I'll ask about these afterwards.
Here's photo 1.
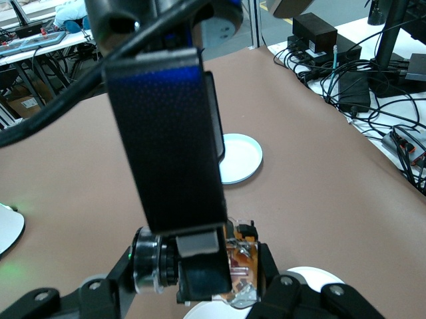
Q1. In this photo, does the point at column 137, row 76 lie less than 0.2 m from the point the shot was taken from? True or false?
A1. true

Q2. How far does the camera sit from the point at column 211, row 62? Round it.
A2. about 1.19 m

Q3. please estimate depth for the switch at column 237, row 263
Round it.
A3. about 0.13 m

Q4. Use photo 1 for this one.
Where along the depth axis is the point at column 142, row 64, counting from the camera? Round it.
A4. about 0.09 m

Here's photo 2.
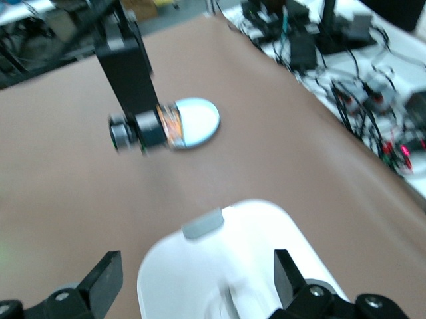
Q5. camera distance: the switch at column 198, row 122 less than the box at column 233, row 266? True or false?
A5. false

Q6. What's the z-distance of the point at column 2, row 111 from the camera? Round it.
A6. about 0.98 m

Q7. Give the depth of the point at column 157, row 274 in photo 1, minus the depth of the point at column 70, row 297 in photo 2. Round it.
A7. 0.03 m

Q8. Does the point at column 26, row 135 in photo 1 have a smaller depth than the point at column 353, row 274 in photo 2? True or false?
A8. true

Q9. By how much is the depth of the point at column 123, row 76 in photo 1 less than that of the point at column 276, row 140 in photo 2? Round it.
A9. 0.58 m

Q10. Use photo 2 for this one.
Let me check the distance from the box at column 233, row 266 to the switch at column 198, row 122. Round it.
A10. about 0.48 m

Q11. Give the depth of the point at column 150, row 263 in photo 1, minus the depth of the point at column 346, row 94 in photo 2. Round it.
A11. -0.52 m

